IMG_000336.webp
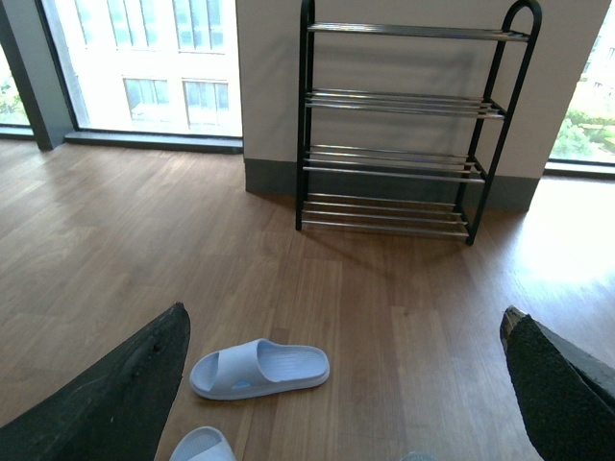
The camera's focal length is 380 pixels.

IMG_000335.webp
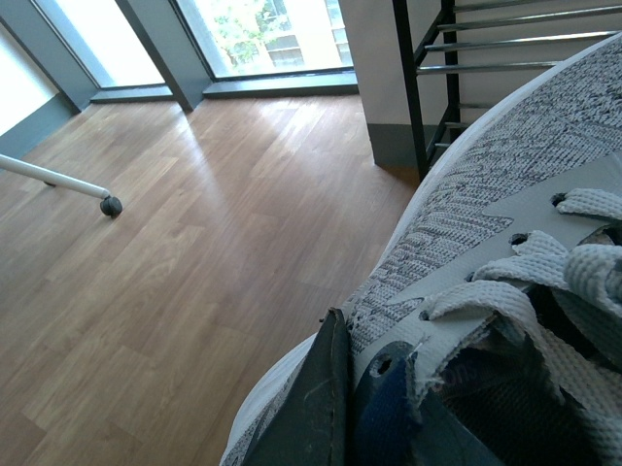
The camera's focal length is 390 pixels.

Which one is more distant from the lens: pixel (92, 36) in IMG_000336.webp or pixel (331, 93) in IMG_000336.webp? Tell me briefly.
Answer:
Pixel (92, 36) in IMG_000336.webp.
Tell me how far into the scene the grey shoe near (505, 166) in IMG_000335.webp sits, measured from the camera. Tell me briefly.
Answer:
Approximately 10.7 centimetres.
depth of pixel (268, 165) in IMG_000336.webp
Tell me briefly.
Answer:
Around 123.0 centimetres.
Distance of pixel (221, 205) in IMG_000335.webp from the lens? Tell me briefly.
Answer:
Close to 113.9 centimetres.
